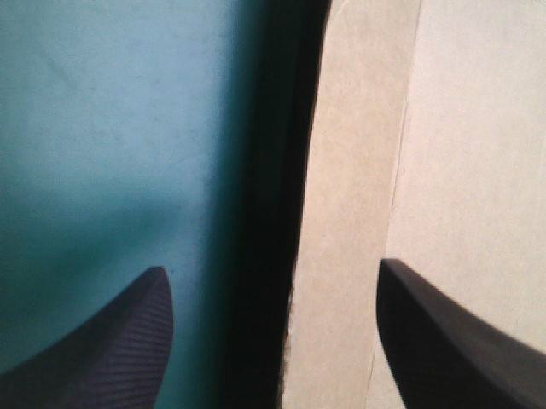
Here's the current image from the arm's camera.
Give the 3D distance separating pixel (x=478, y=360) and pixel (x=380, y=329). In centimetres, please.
4.8 centimetres

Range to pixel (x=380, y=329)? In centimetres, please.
11.6 centimetres

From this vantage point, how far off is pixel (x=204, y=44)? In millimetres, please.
171 millimetres

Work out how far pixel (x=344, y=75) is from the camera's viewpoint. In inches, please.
6.5 inches

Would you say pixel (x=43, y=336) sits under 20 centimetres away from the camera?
yes

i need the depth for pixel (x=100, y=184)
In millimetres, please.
154 millimetres

